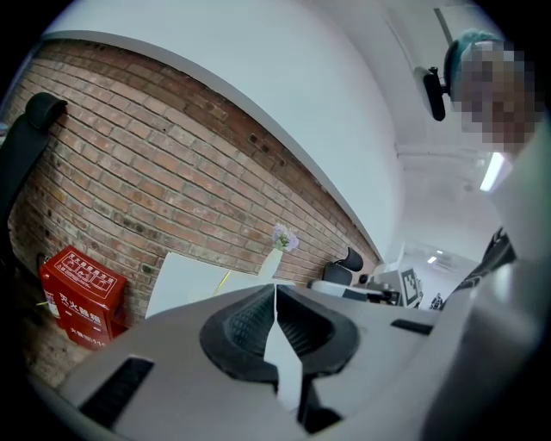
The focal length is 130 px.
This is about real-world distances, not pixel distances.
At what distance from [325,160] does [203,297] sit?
82.9cm

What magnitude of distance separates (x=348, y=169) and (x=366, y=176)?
1.070ft

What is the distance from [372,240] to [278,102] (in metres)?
1.663

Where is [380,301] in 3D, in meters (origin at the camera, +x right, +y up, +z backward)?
(0.154, -0.119, -0.141)

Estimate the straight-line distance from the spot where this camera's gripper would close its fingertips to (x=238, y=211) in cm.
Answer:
54.6

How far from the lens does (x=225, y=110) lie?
1.531 feet

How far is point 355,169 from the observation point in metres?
0.821

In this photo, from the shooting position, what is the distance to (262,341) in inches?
3.24

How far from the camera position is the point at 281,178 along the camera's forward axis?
0.695m

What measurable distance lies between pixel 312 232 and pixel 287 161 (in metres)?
0.519

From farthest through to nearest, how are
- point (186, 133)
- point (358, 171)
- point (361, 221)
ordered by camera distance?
1. point (361, 221)
2. point (358, 171)
3. point (186, 133)

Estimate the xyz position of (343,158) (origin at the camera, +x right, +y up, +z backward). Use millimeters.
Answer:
(434, 394, -727)

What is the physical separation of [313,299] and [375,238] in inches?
71.96

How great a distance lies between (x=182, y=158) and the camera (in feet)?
1.438

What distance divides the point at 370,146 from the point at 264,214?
1115 millimetres

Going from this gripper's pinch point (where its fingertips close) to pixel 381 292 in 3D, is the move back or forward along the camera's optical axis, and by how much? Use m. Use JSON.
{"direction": "forward", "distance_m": 0.031}

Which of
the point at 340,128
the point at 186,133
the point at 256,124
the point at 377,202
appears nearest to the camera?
the point at 186,133

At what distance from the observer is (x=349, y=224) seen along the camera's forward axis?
1.203 meters

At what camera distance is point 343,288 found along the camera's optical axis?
14.8 cm

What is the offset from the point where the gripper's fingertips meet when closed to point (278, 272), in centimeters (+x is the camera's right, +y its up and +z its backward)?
(1.1, -29.9, -73.5)

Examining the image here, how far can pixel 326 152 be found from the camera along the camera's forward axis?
0.634 metres

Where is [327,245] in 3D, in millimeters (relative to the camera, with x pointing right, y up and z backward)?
(452, -220, -1078)

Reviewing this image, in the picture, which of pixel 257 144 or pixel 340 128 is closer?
pixel 257 144

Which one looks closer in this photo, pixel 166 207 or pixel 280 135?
pixel 166 207

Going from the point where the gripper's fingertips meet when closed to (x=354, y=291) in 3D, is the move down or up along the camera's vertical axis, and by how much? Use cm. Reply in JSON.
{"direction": "down", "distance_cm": 4.0}

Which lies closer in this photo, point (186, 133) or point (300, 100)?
point (186, 133)

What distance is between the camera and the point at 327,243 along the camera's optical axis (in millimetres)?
1069
